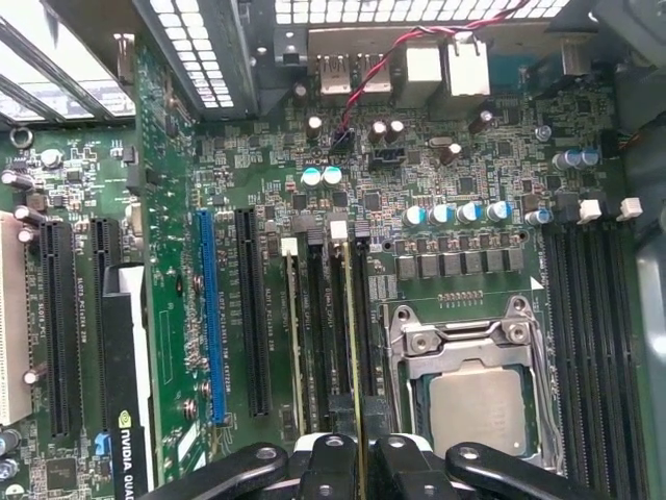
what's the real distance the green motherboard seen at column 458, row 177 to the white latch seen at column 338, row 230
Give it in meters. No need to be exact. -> Around 0.07m.
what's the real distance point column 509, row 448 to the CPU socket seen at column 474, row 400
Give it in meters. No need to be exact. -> Around 0.03m.
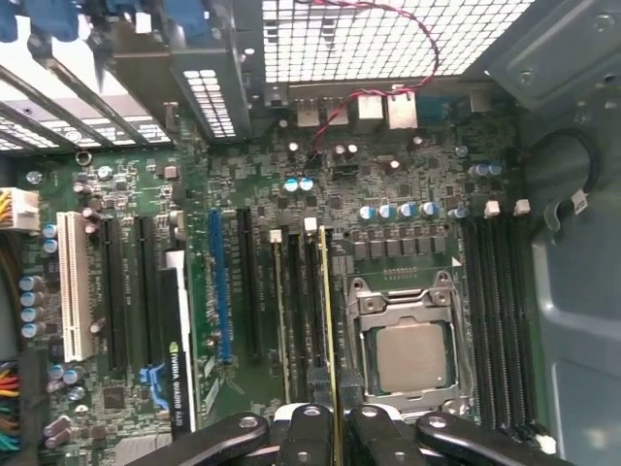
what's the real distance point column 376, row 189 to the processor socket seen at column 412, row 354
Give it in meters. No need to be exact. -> Around 0.11m.
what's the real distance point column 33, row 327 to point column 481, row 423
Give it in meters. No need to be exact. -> Around 0.28m.
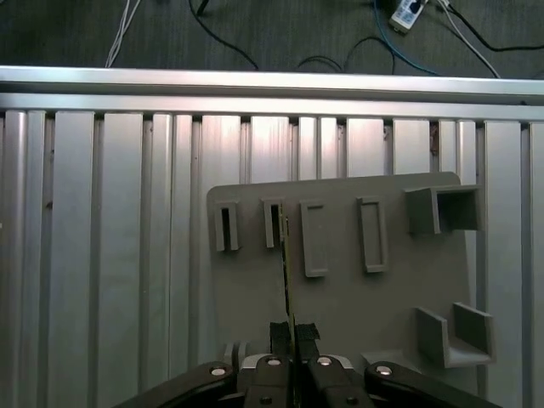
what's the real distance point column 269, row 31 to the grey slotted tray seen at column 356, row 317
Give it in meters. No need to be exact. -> Around 1.10m.
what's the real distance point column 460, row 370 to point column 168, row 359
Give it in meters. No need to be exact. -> Around 0.24m.
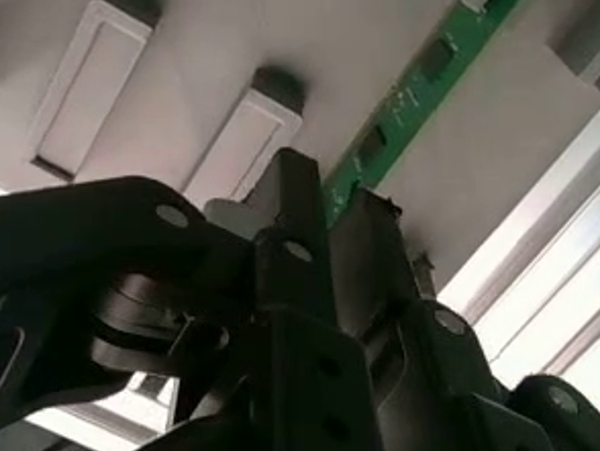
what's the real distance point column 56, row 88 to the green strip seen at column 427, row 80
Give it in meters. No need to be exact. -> Around 0.10m.
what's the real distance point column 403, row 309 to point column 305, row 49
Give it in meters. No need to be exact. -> Around 0.12m.
